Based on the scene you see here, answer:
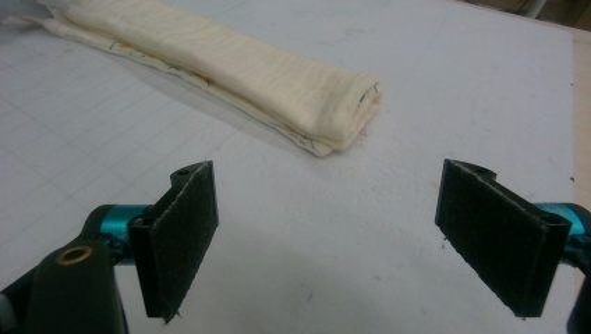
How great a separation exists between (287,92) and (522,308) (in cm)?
16.6

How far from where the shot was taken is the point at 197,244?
0.08 metres

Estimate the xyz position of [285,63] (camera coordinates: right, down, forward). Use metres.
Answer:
(-0.007, -0.077, 0.226)

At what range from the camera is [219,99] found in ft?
0.73

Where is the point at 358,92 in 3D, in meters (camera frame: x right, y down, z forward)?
(0.041, -0.048, 0.195)

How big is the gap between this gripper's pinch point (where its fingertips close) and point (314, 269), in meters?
0.05

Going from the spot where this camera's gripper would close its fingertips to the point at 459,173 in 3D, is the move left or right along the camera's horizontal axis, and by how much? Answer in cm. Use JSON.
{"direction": "right", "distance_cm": 4.1}

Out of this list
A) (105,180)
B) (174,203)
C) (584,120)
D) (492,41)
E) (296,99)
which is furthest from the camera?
(492,41)

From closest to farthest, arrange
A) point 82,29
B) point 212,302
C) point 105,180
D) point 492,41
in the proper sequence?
point 212,302 < point 105,180 < point 82,29 < point 492,41

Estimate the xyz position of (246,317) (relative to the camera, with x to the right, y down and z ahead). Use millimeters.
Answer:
(-21, 64, 126)

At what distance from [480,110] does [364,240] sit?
152mm

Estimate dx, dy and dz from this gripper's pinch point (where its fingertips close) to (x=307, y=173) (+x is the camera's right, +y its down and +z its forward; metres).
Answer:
(-0.002, -0.003, 0.067)

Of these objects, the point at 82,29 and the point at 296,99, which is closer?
the point at 296,99

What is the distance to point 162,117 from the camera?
20.7 cm

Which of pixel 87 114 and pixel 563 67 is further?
pixel 563 67

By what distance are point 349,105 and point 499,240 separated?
12.9 cm

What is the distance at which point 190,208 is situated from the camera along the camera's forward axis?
7.8 centimetres

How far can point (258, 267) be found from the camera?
14.1 cm

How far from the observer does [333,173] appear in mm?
181

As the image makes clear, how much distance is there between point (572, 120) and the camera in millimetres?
225

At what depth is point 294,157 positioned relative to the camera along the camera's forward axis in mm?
188

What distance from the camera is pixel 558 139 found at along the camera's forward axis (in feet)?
0.69

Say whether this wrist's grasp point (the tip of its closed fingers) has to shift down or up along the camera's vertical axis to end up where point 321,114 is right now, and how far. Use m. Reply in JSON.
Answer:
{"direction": "up", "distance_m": 0.039}

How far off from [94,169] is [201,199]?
0.13 meters

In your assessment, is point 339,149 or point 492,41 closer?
point 339,149

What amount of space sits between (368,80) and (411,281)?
5.06 inches

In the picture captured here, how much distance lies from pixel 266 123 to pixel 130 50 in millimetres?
146
